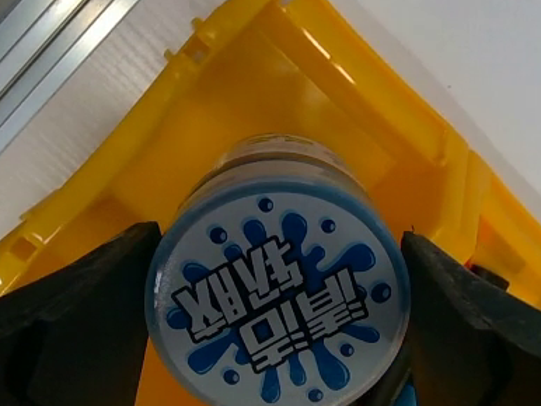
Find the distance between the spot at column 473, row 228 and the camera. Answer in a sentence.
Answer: The depth at the spot at column 473, row 228 is 21.7 centimetres.
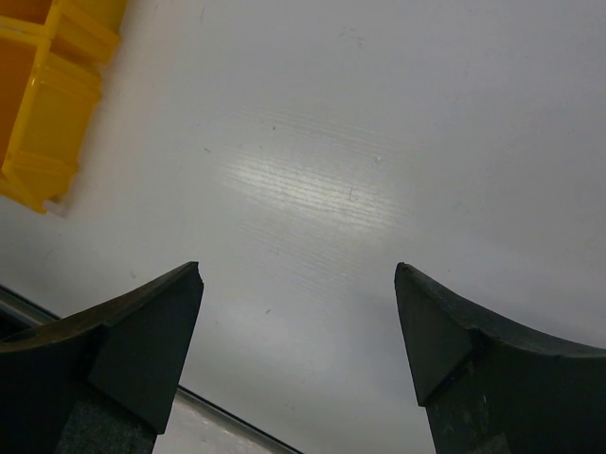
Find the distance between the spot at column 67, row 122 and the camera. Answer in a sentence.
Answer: The depth at the spot at column 67, row 122 is 40.9 centimetres.
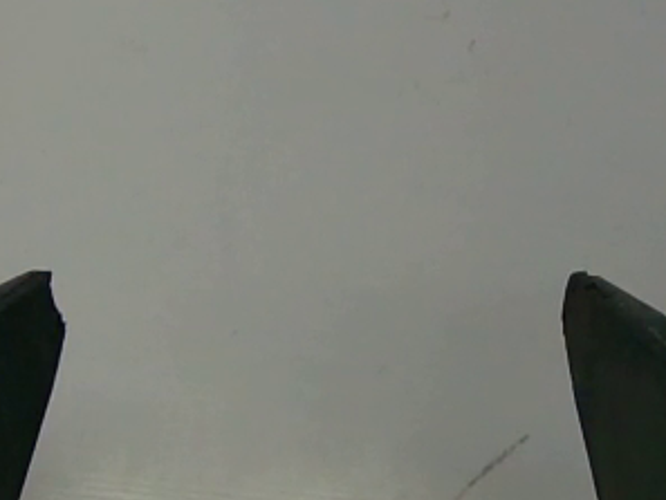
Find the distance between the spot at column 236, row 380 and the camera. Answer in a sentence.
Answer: The depth at the spot at column 236, row 380 is 55.5 centimetres.
